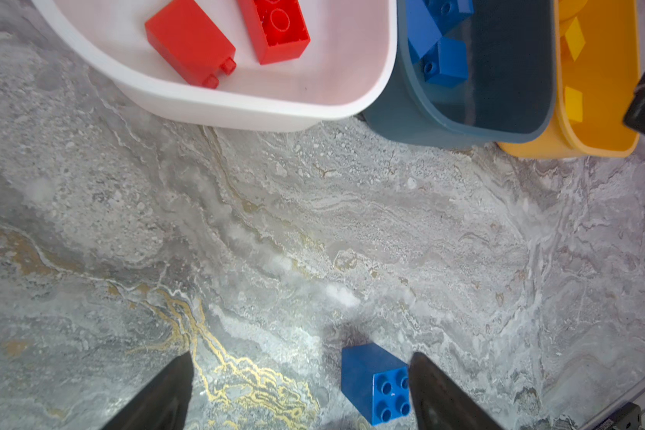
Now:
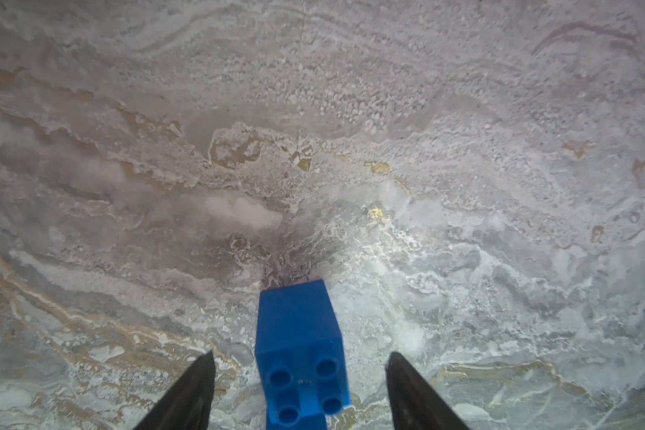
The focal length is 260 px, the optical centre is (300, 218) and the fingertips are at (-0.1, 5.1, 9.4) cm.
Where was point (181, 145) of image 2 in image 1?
[322, 255]
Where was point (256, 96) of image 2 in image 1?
[359, 238]
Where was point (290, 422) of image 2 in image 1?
[387, 420]
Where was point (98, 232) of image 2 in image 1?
[266, 298]
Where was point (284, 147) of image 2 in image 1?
[367, 264]
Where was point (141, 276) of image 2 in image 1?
[280, 331]
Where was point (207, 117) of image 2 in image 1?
[337, 244]
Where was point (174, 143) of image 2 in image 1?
[319, 253]
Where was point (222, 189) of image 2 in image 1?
[336, 281]
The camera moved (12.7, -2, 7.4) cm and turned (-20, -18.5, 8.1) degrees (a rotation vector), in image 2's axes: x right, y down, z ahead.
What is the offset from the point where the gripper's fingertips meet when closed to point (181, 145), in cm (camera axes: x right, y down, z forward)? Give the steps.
Match in image 1: (322, 255)
Lens distortion: small
Without the rotation = (322, 255) rotated by (20, 18.5, -8.1) degrees = (413, 151)
Parallax in x = 413 - 181 = 232 px
Pixels from centre = 413 - 300 = 113 px
Depth = (focal length * move right - pixels from centre * move ahead) / parallax = (260 * 12.7 - 113 * 7.4) / 232 = (3302 - 836.2) / 232 = 2465.8 / 232 = 10.6 cm
Right of the camera ≈ -4.9 cm
Down from the camera ≈ -2.8 cm
From the fingertips = (right, down, depth) - fingertips = (-4.9, -2.8, 10.6) - (-0.1, 5.1, 9.4) = (-4.8, -7.9, 1.2) cm
Would closing now pinch that exact spot? no
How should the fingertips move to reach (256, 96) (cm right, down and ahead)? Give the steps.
Match in image 1: (359, 238)
Lens distortion: small
Without the rotation = (359, 238) rotated by (20, 18.5, -8.1) degrees = (459, 124)
Parallax in x = 459 - 256 = 203 px
Pixels from centre = 459 - 300 = 159 px
Depth = (focal length * move right - pixels from centre * move ahead) / parallax = (260 * 12.7 - 159 * 7.4) / 203 = (3302 - 1176.6) / 203 = 2125.4 / 203 = 10.5 cm
Right of the camera ≈ -1.8 cm
Down from the camera ≈ -4.6 cm
From the fingertips = (right, down, depth) - fingertips = (-1.8, -4.6, 10.5) - (-0.1, 5.1, 9.4) = (-1.7, -9.7, 1.1) cm
Would closing now pinch that exact spot? no
